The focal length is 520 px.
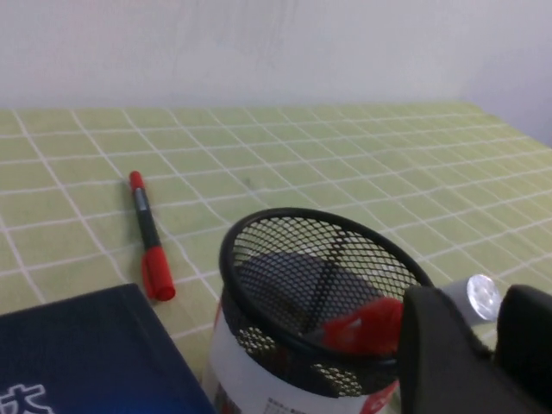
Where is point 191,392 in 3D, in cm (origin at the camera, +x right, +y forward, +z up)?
(-3.0, 19.8, -6.7)

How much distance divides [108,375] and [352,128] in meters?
0.490

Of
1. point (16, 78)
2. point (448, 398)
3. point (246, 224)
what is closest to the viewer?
point (448, 398)

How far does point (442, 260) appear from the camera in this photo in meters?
0.432

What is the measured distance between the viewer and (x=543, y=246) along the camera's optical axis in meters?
0.499

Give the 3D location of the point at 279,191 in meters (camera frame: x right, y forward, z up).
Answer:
(0.007, 0.457, 0.020)

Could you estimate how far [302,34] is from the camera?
59.8 centimetres

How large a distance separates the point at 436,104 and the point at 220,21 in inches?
16.01

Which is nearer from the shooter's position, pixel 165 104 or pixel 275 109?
pixel 165 104

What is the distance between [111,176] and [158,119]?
12.1 centimetres

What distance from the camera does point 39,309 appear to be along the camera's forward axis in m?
0.212

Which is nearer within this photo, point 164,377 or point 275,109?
point 164,377

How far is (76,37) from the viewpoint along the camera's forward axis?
45.6 centimetres

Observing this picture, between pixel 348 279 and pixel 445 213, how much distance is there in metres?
0.281

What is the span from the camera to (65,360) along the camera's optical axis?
19.5 centimetres

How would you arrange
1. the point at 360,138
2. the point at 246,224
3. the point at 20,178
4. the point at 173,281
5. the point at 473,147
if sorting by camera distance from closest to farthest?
the point at 246,224 < the point at 173,281 < the point at 20,178 < the point at 360,138 < the point at 473,147

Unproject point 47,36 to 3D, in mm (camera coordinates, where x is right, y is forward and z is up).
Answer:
(-187, 442, 149)

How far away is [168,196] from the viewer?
406 millimetres

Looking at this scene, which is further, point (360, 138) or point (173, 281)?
point (360, 138)

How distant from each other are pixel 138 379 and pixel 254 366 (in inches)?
1.71

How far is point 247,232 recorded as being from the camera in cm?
22.9

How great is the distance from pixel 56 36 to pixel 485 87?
689 millimetres

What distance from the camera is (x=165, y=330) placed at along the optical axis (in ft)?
0.724
